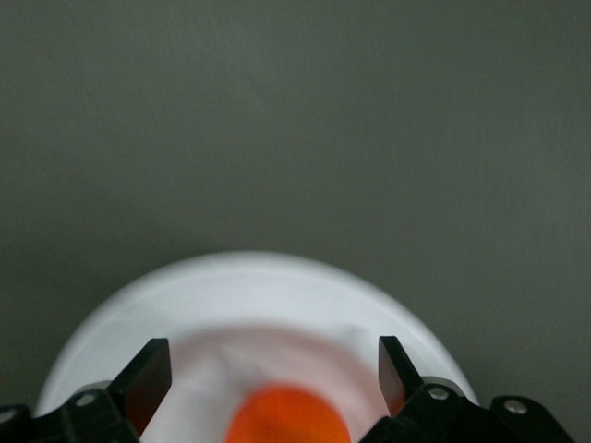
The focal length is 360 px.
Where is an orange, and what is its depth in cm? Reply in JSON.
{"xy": [287, 418], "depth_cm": 18.8}
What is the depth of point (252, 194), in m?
0.196
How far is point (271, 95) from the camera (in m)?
0.192
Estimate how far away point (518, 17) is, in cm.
18.0
